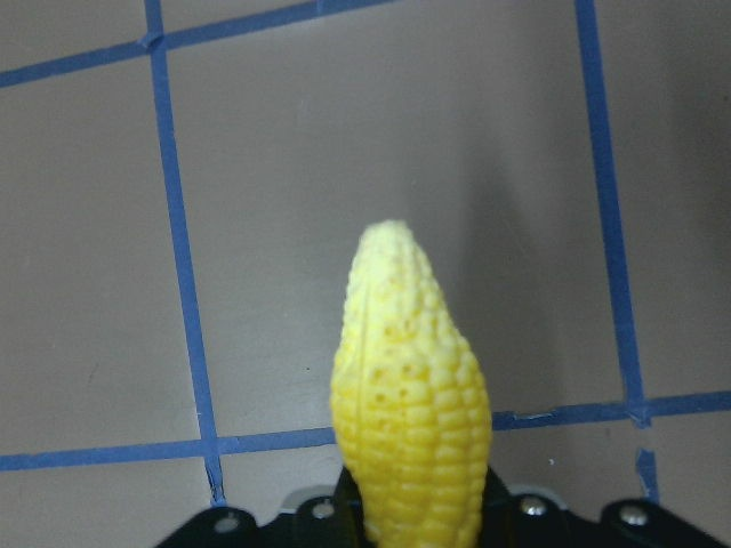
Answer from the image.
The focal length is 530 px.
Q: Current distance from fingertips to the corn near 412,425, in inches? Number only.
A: 1.6
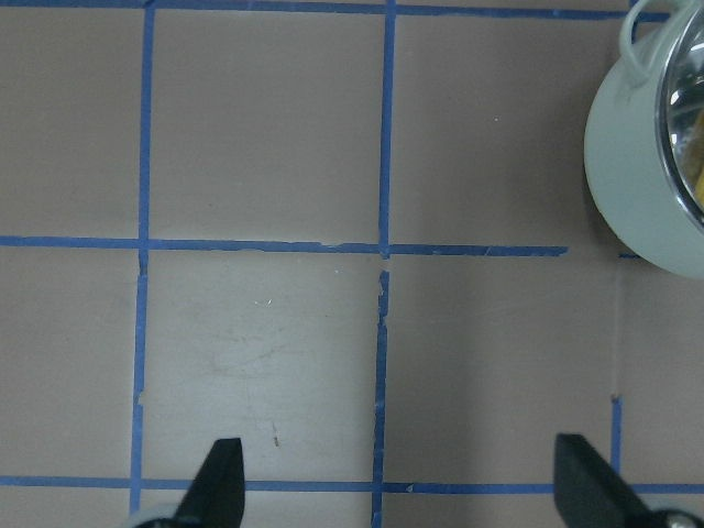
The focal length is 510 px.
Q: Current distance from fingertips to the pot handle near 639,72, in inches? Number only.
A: 14.8
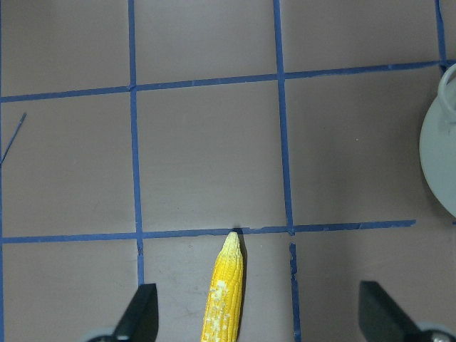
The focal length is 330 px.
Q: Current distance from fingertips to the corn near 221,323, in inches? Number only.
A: 13.6
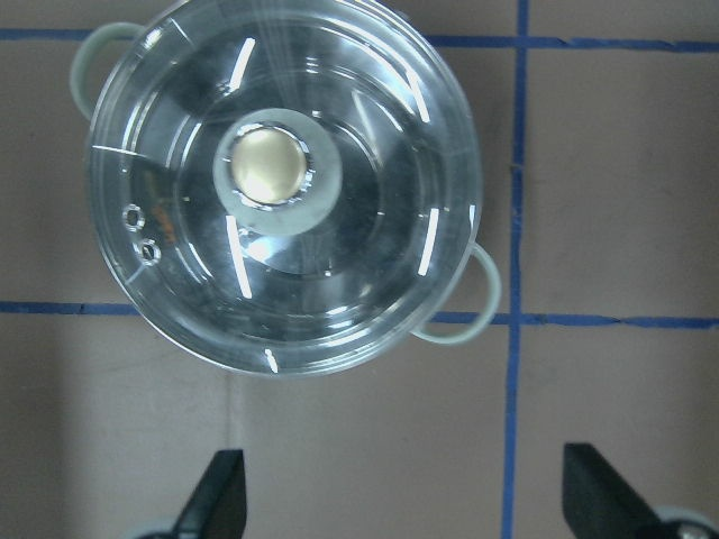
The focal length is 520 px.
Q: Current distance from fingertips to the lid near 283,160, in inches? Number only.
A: 6.3
